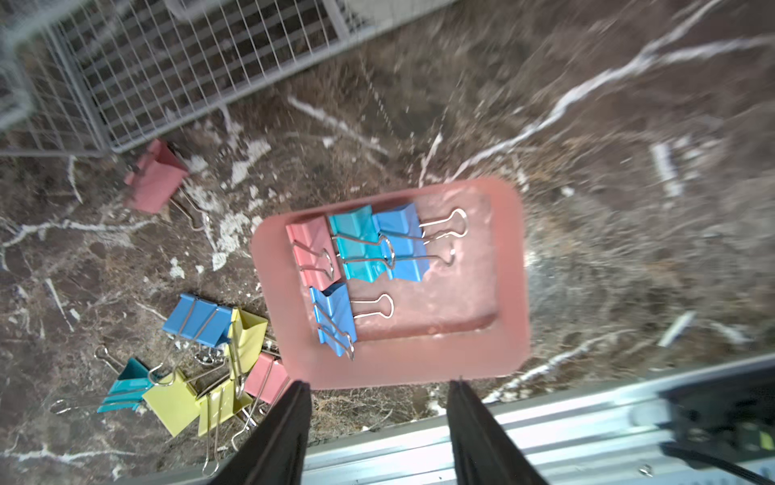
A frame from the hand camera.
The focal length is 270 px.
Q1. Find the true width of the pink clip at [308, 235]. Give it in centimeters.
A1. roughly 3.3 cm

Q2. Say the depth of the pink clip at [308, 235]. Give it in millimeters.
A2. roughly 201 mm

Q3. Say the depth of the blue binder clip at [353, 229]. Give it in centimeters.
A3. roughly 19.3 cm

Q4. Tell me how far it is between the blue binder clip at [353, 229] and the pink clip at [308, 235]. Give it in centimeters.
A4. roughly 3.5 cm

